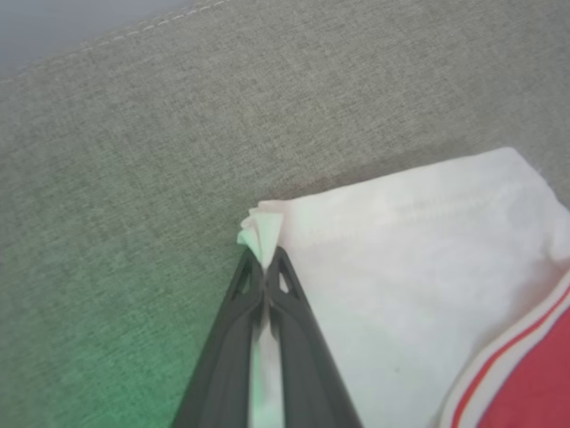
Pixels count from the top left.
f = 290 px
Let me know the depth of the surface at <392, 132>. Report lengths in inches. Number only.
5.2
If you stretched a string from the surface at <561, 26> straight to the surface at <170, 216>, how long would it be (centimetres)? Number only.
22.5
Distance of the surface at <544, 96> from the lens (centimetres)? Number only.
14.7
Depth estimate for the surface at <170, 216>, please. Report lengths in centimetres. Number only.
10.5
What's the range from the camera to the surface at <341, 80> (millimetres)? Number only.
129
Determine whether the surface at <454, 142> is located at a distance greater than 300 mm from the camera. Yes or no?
No
